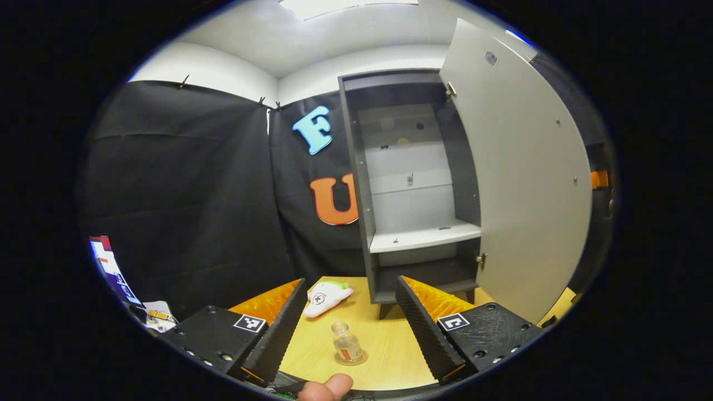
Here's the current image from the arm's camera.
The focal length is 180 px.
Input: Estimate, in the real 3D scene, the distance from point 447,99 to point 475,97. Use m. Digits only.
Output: 0.212
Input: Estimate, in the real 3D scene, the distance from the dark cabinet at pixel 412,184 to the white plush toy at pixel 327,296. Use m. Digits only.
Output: 0.593
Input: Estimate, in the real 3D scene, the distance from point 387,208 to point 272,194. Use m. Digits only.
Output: 0.669
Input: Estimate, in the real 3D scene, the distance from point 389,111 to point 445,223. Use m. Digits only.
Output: 0.591
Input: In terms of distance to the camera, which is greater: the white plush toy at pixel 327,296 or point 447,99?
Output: white plush toy at pixel 327,296
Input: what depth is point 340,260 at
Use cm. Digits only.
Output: 94.0
